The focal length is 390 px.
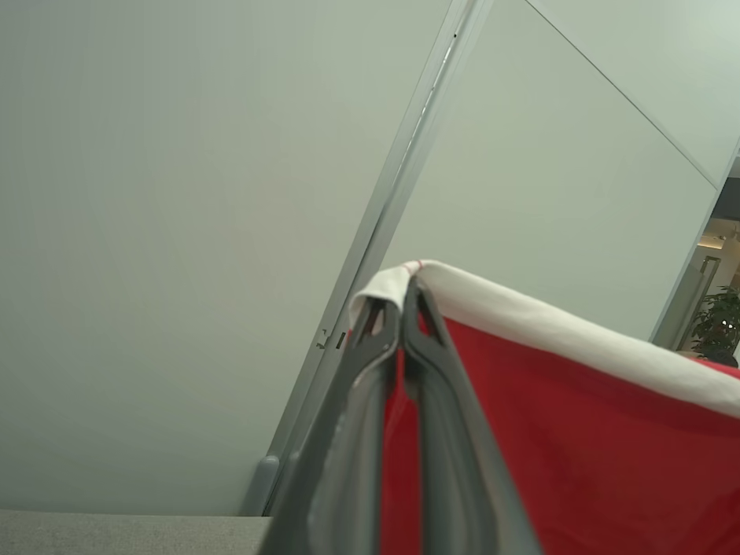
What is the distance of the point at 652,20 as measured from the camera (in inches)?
23.56

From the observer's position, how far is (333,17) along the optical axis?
1.396ft

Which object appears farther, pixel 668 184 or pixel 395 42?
pixel 668 184

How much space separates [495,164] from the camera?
0.568 m

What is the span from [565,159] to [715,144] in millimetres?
456

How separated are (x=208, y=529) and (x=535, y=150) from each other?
2.106ft

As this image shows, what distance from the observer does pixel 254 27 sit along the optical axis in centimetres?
40.3

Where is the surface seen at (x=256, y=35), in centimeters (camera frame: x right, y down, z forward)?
(-12.0, -25.8, 40.6)

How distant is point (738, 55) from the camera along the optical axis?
2.331 ft

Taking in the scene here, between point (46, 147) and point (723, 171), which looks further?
point (723, 171)

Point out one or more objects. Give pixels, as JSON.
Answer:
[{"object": "garment", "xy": [592, 437]}]

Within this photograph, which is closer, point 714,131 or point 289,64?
point 289,64

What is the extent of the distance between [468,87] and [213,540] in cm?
59.6

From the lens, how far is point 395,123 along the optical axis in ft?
1.626

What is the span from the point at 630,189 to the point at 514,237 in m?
0.285

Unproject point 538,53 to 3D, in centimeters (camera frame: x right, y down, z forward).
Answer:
(24.5, -32.7, 53.6)

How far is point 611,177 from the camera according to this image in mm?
673

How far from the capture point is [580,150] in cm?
62.5
